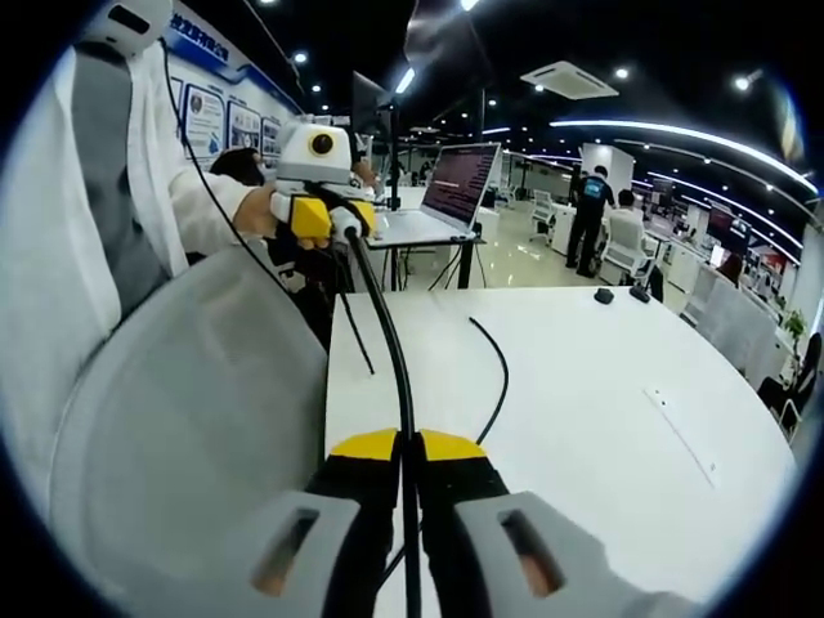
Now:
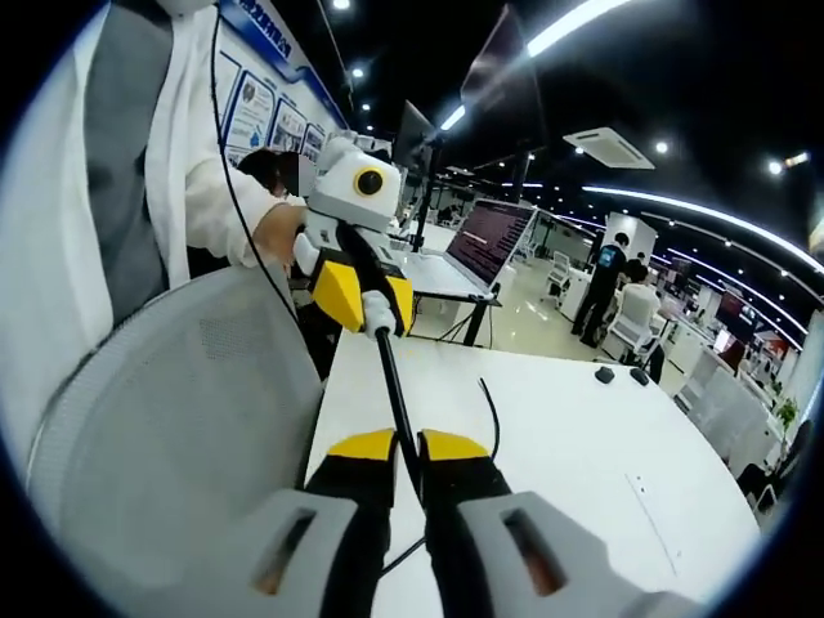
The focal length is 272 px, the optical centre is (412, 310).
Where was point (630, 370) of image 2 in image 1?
[629, 289]
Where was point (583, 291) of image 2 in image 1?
[570, 224]
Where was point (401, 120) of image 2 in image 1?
[352, 91]
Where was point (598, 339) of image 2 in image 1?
[594, 269]
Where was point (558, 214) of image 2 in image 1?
[531, 154]
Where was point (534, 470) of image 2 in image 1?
[550, 400]
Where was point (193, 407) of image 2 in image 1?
[201, 394]
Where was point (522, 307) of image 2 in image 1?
[512, 250]
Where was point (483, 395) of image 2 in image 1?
[482, 335]
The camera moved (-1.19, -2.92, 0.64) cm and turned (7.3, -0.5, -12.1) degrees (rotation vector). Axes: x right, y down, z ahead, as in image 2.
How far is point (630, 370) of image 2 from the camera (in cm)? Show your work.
In image 1: (629, 289)
Lens distortion: too large to triangulate
Estimated depth ~ 81.1 cm
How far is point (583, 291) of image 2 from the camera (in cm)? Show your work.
In image 1: (570, 224)
Lens distortion: too large to triangulate
Estimated depth ~ 347.8 cm
